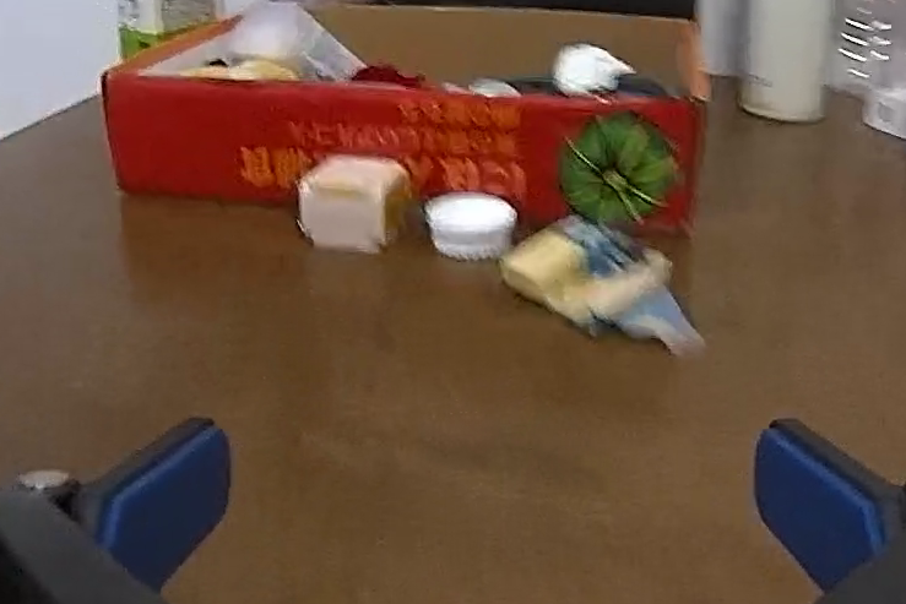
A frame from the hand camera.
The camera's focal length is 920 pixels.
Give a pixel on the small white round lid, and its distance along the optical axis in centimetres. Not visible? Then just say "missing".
<471, 224>, 43 centimeters
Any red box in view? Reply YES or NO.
YES
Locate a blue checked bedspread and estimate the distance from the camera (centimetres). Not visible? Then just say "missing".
missing
